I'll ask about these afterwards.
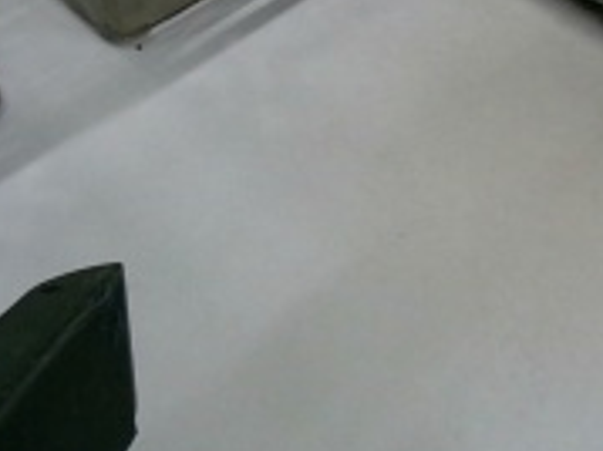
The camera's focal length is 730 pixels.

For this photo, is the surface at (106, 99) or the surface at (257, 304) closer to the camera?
The surface at (257, 304).
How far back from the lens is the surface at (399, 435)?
Approx. 19.7 cm.
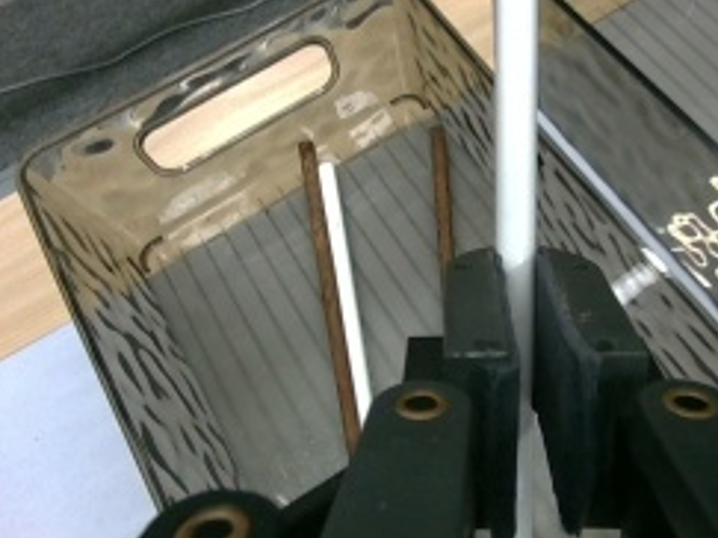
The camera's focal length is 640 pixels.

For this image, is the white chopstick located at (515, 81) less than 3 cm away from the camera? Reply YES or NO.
NO.
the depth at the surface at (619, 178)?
Approx. 25.3 cm.
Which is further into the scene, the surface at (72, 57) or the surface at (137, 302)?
The surface at (72, 57).
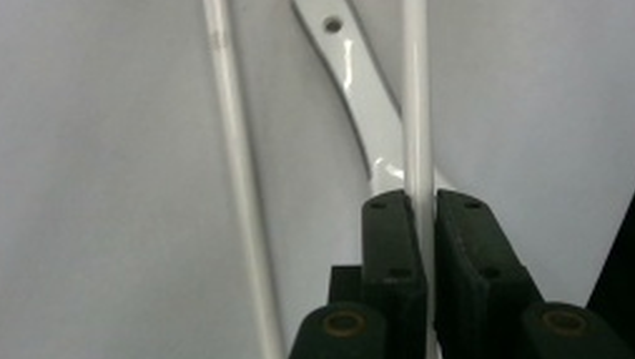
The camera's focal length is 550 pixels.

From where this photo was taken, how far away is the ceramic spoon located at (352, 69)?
Approx. 16.7 cm.
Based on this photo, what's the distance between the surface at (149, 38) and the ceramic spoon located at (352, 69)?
Approx. 6.8 cm.
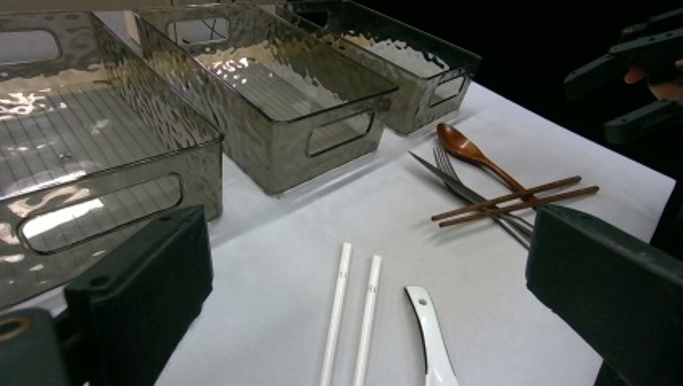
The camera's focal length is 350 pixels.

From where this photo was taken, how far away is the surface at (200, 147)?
Approx. 22.3 cm.
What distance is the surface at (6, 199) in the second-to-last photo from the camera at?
Approx. 18.0 cm.
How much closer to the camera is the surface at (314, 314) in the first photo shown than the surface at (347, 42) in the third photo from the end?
4.9 cm.
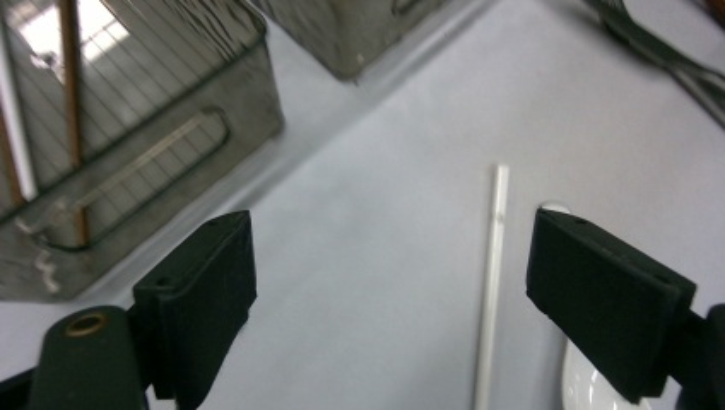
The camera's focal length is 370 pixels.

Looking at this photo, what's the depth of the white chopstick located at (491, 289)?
Approx. 19.7 cm.
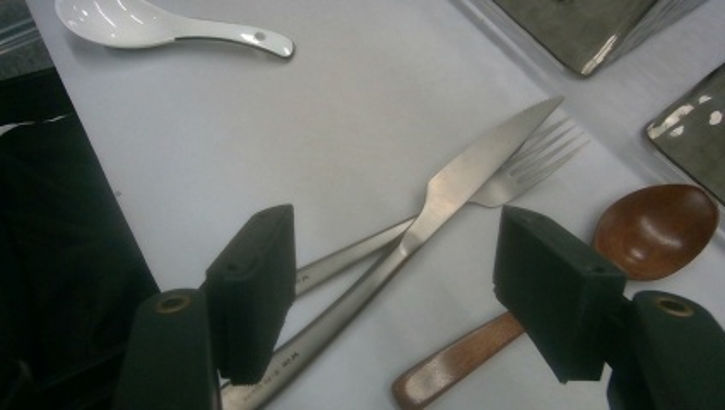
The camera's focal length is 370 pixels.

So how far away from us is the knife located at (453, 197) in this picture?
Approx. 18.9 cm.
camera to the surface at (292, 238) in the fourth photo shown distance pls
Approx. 27.7 cm.
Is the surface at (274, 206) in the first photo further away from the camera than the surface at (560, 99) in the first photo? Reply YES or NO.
NO.
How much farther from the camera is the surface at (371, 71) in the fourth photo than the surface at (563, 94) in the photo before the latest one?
12.9 cm.
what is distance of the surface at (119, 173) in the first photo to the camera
Approx. 23.6 cm.
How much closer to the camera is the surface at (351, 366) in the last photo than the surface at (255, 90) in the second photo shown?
9.6 cm.
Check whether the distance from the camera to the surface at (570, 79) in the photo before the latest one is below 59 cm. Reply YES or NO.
YES.
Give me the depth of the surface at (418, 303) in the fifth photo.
Approx. 19.3 cm.
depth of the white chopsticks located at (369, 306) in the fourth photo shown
Approx. 24.1 cm.
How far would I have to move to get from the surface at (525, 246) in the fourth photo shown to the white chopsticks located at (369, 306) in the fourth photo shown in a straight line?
Approx. 17.3 cm.
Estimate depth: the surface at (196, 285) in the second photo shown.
Approx. 29.0 cm.
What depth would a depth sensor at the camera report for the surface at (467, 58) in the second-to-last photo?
Approx. 23.8 cm.
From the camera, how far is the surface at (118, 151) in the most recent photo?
Approx. 20.2 cm.
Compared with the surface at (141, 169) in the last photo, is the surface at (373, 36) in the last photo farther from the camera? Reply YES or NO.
YES.
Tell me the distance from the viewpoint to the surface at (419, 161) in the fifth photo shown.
Approx. 21.6 cm.
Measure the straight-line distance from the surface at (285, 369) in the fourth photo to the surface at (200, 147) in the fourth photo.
Approx. 14.6 cm.
